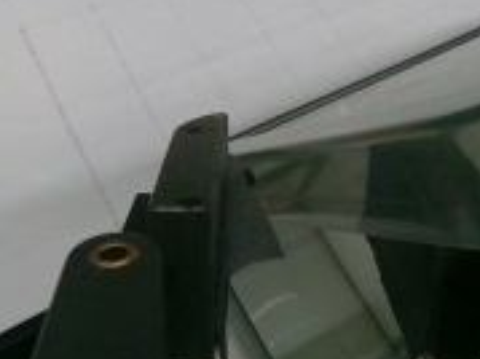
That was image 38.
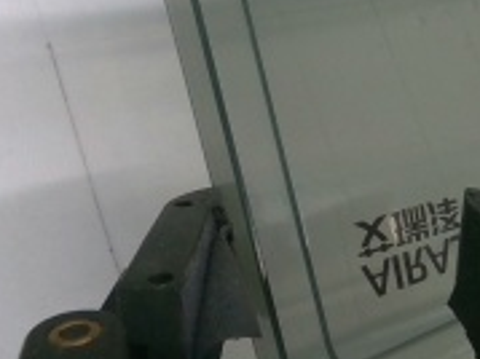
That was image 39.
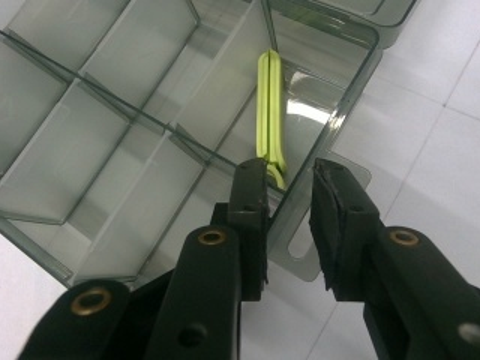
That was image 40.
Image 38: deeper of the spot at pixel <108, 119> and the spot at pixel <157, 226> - the spot at pixel <108, 119>
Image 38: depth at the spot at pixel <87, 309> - 0.065 metres
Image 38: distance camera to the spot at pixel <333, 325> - 0.202 metres
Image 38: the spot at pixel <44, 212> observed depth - 0.205 metres
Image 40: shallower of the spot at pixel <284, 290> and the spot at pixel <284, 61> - the spot at pixel <284, 290>
